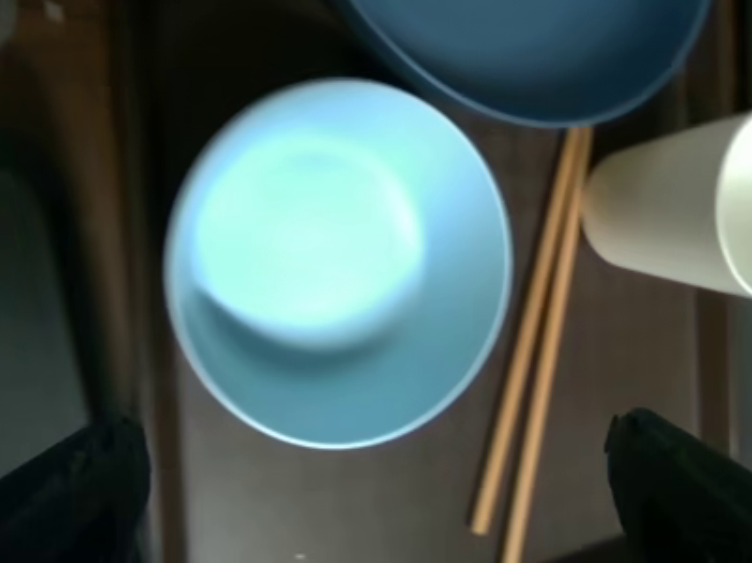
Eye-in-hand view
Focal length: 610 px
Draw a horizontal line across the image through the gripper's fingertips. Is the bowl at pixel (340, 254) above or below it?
above

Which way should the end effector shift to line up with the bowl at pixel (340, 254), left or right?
left

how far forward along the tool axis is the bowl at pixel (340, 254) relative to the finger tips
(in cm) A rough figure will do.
about 14 cm

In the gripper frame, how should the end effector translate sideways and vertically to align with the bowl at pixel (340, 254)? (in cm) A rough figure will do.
left by 1 cm, then down by 4 cm

